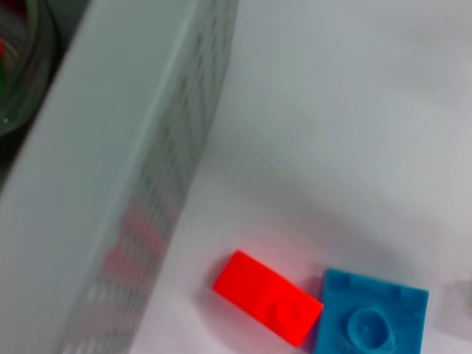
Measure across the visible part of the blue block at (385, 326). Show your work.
Physical size ≈ 3.1 cm
Endpoints: (321, 318), (422, 332)
Size in the image = √((422 − 321)² + (332 − 318)²) = 102 px
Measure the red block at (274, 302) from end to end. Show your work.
Physical size ≈ 3.2 cm
Endpoints: (225, 269), (311, 327)
Size in the image = √((311 − 225)² + (327 − 269)²) = 104 px
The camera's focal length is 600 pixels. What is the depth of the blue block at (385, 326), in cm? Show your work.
Depth = focal length × physical size / size in the image = 600 × 3.1 / 102 = 18.2 cm
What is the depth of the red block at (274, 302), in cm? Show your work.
Depth = focal length × physical size / size in the image = 600 × 3.2 / 104 = 18.5 cm
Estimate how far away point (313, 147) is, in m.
0.216
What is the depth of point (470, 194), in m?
0.208
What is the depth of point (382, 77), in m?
0.221
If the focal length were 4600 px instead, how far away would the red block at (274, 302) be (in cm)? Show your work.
Depth = focal length × physical size / size in the image = 4600 × 3.2 / 104 = 141.5 cm
